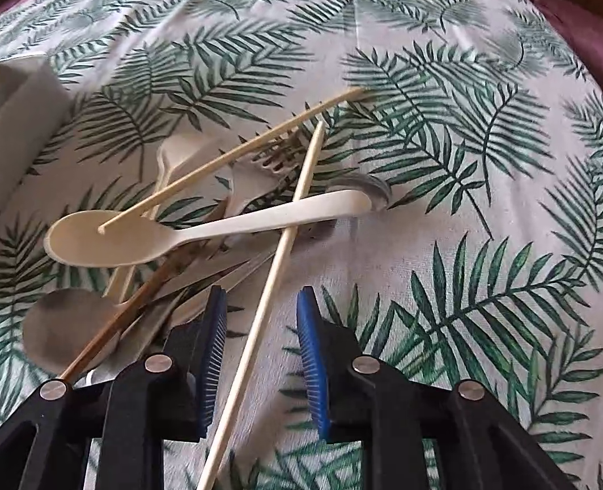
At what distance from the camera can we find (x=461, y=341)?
147 millimetres

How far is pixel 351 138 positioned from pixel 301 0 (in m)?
0.23

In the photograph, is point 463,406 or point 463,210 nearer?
point 463,406

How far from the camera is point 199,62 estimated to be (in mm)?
253

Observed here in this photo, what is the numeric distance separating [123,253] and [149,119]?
0.12 m

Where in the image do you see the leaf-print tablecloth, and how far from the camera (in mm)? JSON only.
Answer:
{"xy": [462, 147], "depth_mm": 204}

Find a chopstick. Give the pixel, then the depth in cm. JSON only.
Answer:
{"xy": [258, 340], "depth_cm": 14.3}

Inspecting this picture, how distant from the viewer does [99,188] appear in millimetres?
190

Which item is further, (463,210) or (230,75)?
(230,75)

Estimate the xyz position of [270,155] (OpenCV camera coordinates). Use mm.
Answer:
(-16, -48, 181)

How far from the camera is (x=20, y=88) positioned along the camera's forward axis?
168 mm

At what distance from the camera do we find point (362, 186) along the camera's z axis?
188 millimetres

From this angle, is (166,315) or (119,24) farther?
(119,24)

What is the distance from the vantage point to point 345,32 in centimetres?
27.3

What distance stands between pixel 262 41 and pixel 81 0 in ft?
1.35

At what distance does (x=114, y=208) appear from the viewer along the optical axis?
182 millimetres

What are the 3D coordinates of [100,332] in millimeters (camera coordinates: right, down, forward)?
(-87, 40, 132)

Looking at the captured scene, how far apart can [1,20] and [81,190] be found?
731 millimetres

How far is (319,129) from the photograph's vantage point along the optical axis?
0.640 feet
